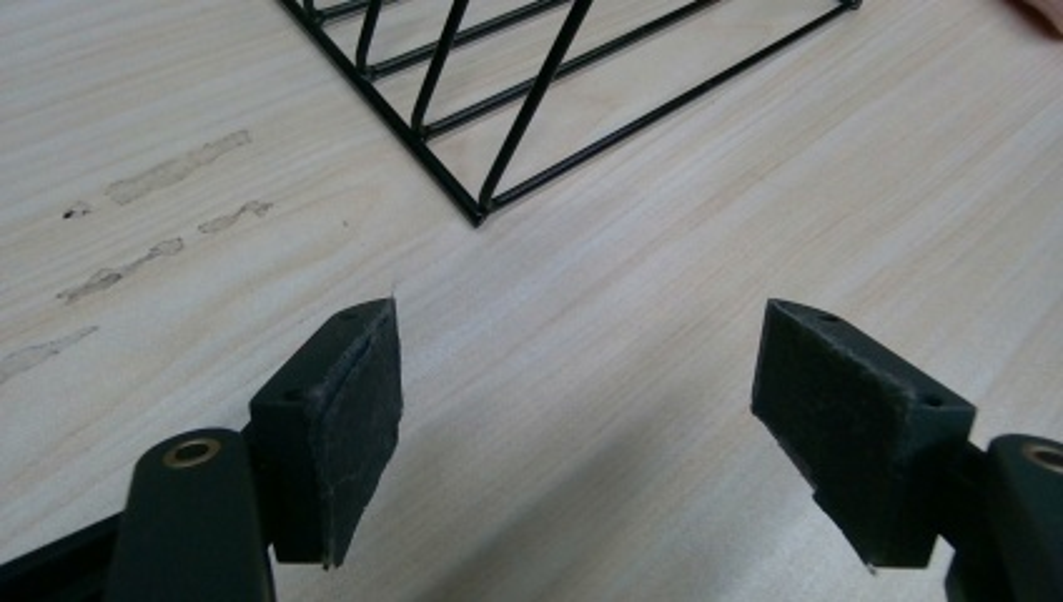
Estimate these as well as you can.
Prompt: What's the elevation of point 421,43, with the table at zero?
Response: roughly 0 millimeters

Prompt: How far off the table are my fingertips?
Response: roughly 24 millimeters

